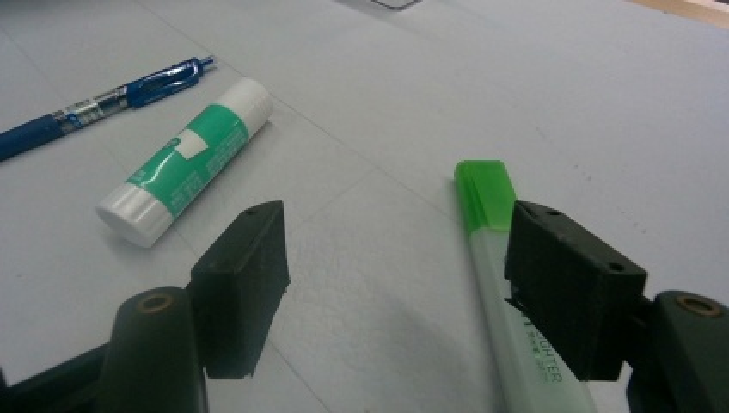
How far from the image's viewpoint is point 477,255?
0.501 feet

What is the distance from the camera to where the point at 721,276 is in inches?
6.16

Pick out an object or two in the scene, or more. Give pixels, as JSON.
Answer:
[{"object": "highlighter", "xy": [499, 258]}]

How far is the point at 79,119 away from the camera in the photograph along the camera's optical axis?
0.676ft

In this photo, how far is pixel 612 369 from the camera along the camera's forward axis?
7.1cm

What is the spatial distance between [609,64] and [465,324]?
22.6 centimetres

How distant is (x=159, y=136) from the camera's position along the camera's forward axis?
0.21 meters

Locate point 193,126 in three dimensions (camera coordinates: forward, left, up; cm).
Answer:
(17.2, 7.9, 3.7)

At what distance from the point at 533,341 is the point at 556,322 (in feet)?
0.16

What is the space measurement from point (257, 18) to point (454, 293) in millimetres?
264

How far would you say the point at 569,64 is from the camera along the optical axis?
25.6 centimetres

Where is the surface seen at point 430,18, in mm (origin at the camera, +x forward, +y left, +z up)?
(296, -53, 149)

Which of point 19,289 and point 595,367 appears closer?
point 595,367

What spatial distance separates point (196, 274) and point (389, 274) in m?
0.10

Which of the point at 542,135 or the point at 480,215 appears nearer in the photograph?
the point at 480,215

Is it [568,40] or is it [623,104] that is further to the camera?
[568,40]

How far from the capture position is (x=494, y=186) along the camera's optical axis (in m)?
0.17

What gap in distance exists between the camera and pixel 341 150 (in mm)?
200
